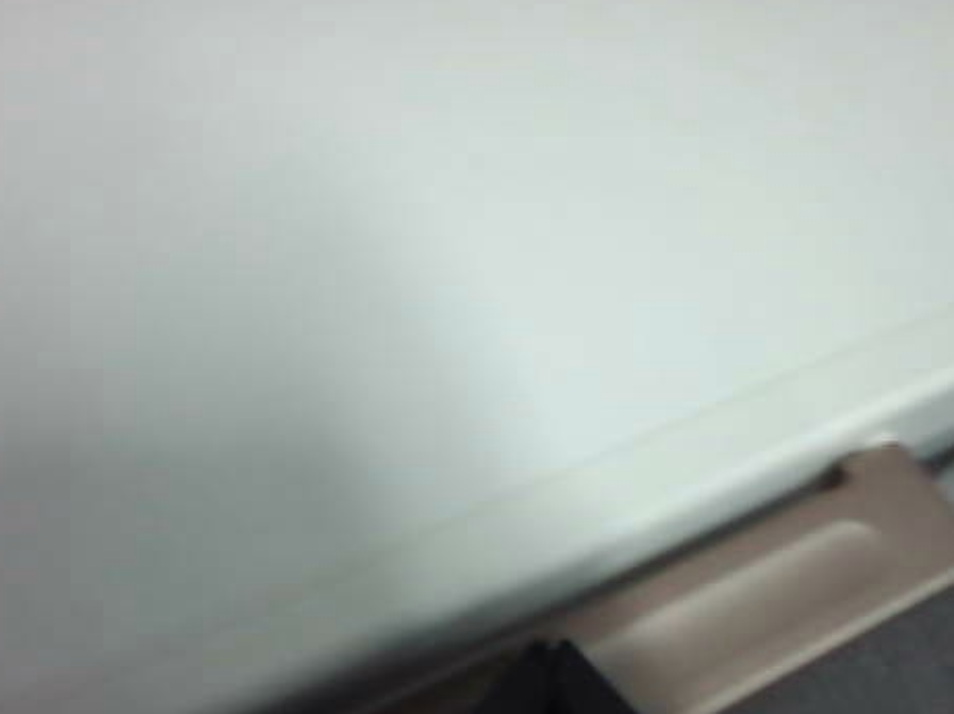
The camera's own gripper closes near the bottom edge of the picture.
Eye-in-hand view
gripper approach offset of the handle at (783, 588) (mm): 28
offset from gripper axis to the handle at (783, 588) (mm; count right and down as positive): (+36, -4)
